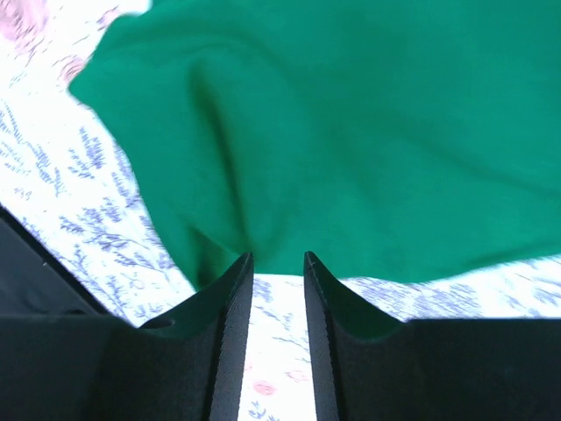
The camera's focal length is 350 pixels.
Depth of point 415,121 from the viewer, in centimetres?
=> 15.7 centimetres
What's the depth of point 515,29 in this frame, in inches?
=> 5.2 inches
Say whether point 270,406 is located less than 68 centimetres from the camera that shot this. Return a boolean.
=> True
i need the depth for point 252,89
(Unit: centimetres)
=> 16.2 centimetres
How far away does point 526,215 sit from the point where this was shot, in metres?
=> 0.170 metres
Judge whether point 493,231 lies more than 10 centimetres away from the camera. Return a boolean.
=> True
